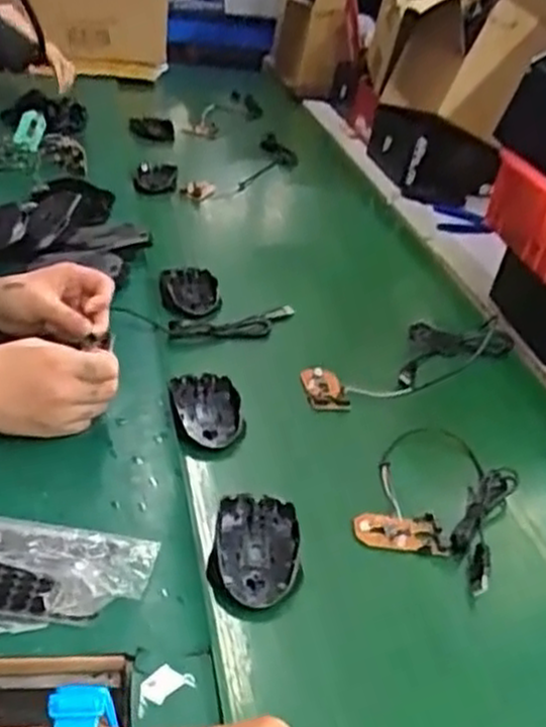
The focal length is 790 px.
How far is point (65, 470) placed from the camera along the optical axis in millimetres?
620

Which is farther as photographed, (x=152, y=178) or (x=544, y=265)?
(x=152, y=178)

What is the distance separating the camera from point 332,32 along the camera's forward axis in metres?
2.07

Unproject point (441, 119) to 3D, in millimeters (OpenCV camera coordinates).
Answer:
(261, -377, 1371)

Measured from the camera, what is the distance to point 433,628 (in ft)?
2.22

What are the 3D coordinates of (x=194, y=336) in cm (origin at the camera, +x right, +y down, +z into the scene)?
(-8.4, -2.6, 84.6)

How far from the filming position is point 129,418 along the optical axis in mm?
683

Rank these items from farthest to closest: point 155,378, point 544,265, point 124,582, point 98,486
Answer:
1. point 544,265
2. point 155,378
3. point 98,486
4. point 124,582

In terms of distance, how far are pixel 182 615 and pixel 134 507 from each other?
4.54 inches

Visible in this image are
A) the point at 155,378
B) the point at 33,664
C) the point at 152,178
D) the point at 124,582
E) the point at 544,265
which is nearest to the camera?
the point at 33,664

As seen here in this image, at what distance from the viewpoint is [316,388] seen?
792 millimetres

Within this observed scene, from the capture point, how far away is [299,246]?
142.6 cm

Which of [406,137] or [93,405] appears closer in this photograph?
[93,405]

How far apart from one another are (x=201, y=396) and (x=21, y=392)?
0.19m

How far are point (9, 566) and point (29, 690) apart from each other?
85mm

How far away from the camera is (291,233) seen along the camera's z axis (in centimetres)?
141.9

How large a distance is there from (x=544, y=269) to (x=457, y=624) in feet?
1.27

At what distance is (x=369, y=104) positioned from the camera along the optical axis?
175.6 centimetres

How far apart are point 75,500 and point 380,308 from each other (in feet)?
3.28

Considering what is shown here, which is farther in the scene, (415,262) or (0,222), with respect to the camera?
(415,262)

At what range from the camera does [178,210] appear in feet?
3.99

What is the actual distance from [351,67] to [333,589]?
1.56 metres

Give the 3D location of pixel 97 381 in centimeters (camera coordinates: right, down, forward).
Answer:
(-14.0, 1.5, 62.4)
